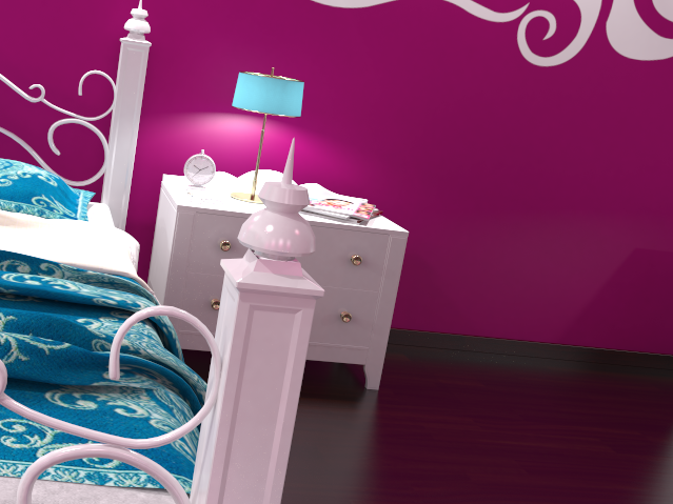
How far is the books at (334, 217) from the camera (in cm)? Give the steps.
Endpoints: (303, 209), (366, 223)
True size ≈ 21.4 cm
Apparent size = sqrt((366 - 303)^2 + (223 - 209)^2) = 65 px
Focal length ≈ 930 px
Distance = focal length * true size / apparent size = 930 * 21.4 / 65 = 306.2 cm
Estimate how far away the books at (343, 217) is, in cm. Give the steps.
Endpoints: (302, 210), (369, 220)
True size ≈ 22.4 cm
Apparent size = sqrt((369 - 302)^2 + (220 - 210)^2) = 68 px
Distance = focal length * true size / apparent size = 930 * 22.4 / 68 = 306.4 cm
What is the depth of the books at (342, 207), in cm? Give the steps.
Endpoints: (309, 203), (379, 214)
True size ≈ 23.3 cm
Apparent size = sqrt((379 - 309)^2 + (214 - 203)^2) = 71 px
Distance = focal length * true size / apparent size = 930 * 23.3 / 71 = 305.2 cm
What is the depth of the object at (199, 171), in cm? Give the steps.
Endpoints: (191, 156), (207, 184)
True size ≈ 10.7 cm
Apparent size = sqrt((207 - 191)^2 + (184 - 156)^2) = 32 px
Distance = focal length * true size / apparent size = 930 * 10.7 / 32 = 311.0 cm
